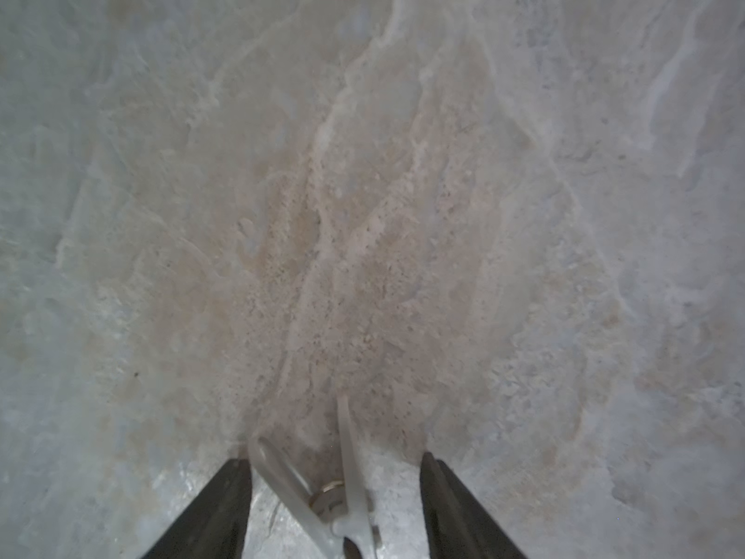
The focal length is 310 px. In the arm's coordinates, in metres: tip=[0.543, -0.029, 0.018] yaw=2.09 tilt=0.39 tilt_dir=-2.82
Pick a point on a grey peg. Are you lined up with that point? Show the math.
Grey peg: pixel (349, 465)
Spot straight below the gripper: (339, 466)
Offset right in the image ≈ 0.004 m
Offset up in the image ≈ 0.000 m
Image right, in the arm's axes = (cos(yaw), sin(yaw)) = (cos(2.09), sin(2.09)) = (-0.496, 0.868)
Image up, in the arm's axes = (-sin(yaw), cos(yaw)) = (-0.868, -0.496)
Move = offset right × image right + offset up × image up = 0.004 × (-0.496, 0.868) + 0.000 × (-0.868, -0.496) = (-0.002, 0.003) m
New position = tip + move = (0.543, -0.029) + (-0.002, 0.003) = (0.541, -0.026) m
Length of the move = √((-0.002)² + 0.003²) = 0.004 m
Lined up (within 0.02 m)? 0.004 < 0.02, so yes
